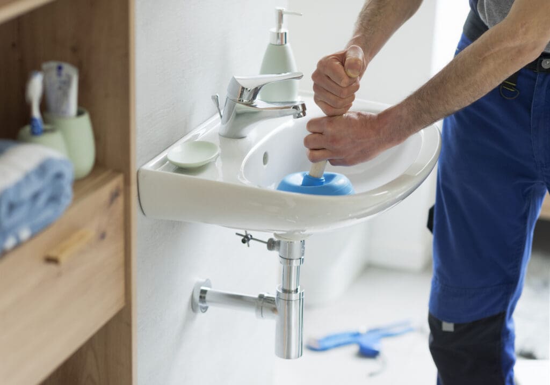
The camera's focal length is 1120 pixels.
* **true distance the toothbrush near column 35, row 101 to the chrome drain pipe near column 268, row 302:** 0.81 meters
* **nearer item, the soap dispenser near column 279, row 63 vs the toothbrush near column 35, row 101:** the toothbrush
* **depth diff the blue tool on floor near column 361, row 339 - the chrome drain pipe near column 268, row 302:** 0.96 meters
* **the blue plunger cup near column 317, row 182 compared to the green toothbrush holder cup near column 76, row 139, nearer:** the green toothbrush holder cup
